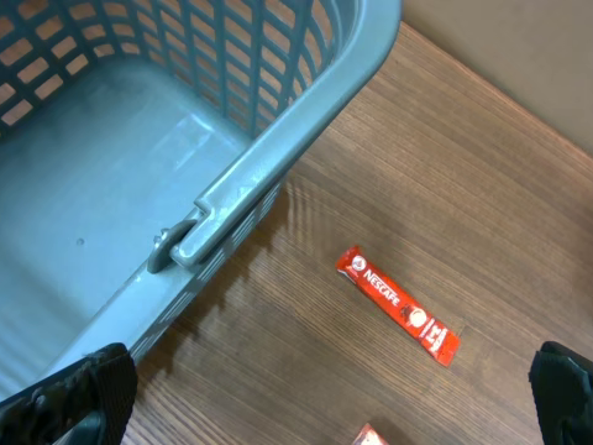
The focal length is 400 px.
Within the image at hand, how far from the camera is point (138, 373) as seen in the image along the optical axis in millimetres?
389

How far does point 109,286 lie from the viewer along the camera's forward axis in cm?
38.2

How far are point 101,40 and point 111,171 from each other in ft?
0.411

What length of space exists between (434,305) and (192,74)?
342 mm

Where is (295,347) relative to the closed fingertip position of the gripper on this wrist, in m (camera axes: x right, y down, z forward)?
(-0.008, 0.091, 0.308)

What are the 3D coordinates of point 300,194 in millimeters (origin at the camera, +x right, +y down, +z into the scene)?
(6, -30, 444)

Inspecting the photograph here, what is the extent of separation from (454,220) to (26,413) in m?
0.442

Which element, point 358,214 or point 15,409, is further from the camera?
point 358,214

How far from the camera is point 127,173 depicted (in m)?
0.408

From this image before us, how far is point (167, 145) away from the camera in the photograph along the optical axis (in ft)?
1.368

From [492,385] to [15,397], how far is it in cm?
43.9

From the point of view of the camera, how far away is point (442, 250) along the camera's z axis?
17.21 inches

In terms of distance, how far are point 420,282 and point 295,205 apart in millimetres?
160

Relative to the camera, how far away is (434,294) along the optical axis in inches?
16.68

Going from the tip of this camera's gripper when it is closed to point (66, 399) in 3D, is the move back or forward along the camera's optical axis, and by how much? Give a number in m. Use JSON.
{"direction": "back", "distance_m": 0.018}

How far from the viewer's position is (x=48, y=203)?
15.57 inches

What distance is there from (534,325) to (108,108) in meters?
0.507

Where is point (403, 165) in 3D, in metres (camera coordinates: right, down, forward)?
(0.126, -0.067, 0.461)

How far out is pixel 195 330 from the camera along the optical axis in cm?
40.2

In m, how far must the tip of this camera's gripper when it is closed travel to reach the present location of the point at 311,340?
0.322

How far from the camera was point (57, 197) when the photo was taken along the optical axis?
39.7cm

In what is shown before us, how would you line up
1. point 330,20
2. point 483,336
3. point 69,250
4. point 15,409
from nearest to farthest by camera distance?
point 15,409 < point 330,20 < point 69,250 < point 483,336

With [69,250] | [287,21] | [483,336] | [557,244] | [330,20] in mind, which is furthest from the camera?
[557,244]

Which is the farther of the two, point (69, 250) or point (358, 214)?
point (358, 214)

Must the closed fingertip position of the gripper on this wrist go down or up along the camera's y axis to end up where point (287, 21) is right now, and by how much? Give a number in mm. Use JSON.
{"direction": "up", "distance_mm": 169}

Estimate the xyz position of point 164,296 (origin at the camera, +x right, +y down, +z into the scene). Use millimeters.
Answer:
(-44, 25, 140)

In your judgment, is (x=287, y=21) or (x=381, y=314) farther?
(x=381, y=314)
